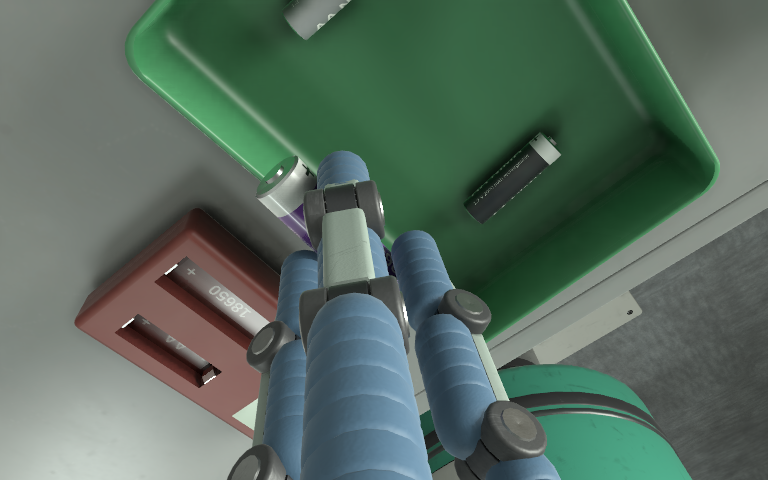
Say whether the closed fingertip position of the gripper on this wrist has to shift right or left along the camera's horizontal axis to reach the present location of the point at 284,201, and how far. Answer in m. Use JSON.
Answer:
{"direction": "left", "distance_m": 0.021}

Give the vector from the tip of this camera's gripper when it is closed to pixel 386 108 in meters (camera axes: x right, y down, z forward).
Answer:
(0.010, -0.062, 0.071)

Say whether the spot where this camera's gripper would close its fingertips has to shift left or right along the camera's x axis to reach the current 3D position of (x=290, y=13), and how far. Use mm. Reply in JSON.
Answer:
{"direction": "left", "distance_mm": 26}

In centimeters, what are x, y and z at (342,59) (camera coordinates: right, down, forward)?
(-1.7, -7.5, 23.3)

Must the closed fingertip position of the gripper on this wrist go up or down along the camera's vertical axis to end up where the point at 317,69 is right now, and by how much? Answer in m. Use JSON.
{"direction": "up", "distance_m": 0.075}

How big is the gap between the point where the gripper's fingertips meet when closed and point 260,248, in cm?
11.9

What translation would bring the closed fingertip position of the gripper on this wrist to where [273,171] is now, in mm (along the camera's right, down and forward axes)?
(-26, -25, -3)

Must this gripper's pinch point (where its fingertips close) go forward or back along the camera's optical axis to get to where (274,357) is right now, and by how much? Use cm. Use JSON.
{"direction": "back", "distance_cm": 2.6}

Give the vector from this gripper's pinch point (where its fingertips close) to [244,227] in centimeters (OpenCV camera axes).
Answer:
(-6.0, -1.0, 9.9)

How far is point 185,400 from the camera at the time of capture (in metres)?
0.334

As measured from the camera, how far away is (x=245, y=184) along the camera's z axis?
0.262m

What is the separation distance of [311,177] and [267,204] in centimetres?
1.6

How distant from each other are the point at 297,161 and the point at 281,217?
0.018 meters

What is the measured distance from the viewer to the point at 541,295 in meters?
0.263

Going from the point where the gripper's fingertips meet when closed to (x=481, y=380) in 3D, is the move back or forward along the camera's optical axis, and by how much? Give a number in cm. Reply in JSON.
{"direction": "back", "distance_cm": 4.3}

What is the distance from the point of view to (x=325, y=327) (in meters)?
0.086

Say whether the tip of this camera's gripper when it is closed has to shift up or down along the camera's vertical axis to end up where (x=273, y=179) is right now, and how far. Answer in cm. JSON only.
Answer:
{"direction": "up", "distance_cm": 2.2}

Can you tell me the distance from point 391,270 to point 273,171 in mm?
52

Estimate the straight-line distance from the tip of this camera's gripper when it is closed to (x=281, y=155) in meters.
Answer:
0.084

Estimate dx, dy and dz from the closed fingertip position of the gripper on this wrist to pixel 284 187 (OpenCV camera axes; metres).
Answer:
(-0.021, -0.019, -0.010)
